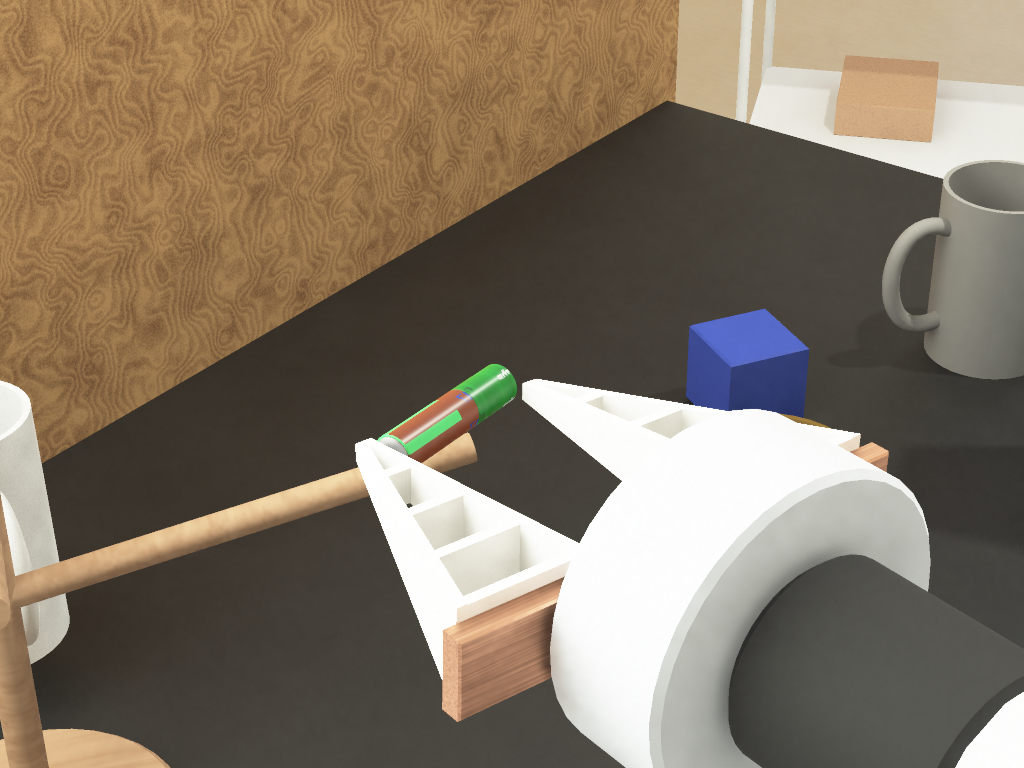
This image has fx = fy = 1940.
| proximity winner the battery at (452, 414) vs the mug at (970, 272) | the battery |
| depth at the block at (747, 365) | 104.8 cm |
| the spot at (933, 583) camera range | 95.9 cm |
| depth to the spot at (492, 421) | 108.8 cm |
| the spot at (741, 362) or the spot at (919, 558) nearer camera | the spot at (919, 558) |
| depth at the spot at (879, 505) | 38.1 cm |
